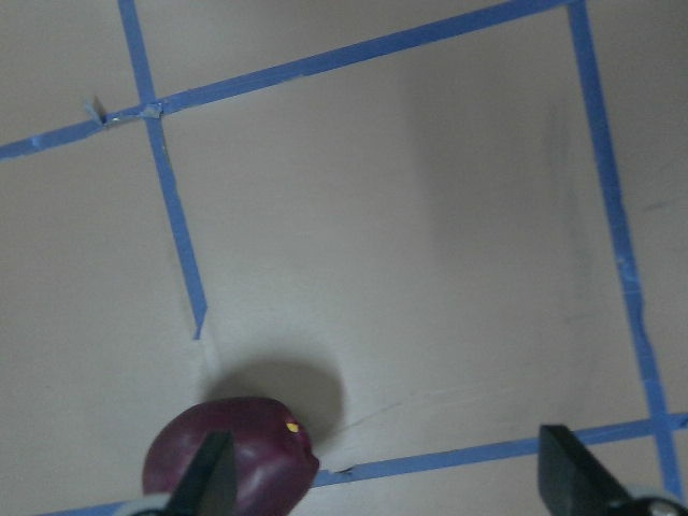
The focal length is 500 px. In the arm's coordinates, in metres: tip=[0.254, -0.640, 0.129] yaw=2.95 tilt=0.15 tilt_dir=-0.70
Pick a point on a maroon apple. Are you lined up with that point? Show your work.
Maroon apple: at (264, 456)
Going straight down, the gripper lands at: (397, 349)
Gap right in the image ≈ -0.069 m
Gap up in the image ≈ -0.048 m
Image right, in the arm's axes = (cos(yaw), sin(yaw)) = (cos(2.95), sin(2.95)) = (-0.982, 0.190)
Image up, in the arm's axes = (-sin(yaw), cos(yaw)) = (-0.190, -0.982)
Move = gap right · image right + gap up · image up = -0.069 · (-0.982, 0.190) + (-0.048) · (-0.190, -0.982) = (0.077, 0.034) m
New position = tip + move = (0.254, -0.640) + (0.077, 0.034) = (0.331, -0.606) m
Distance to move = √(0.077² + 0.034²) = 0.084 m
Lined up (within 0.02 m)? 0.084 ≥ 0.02, so no
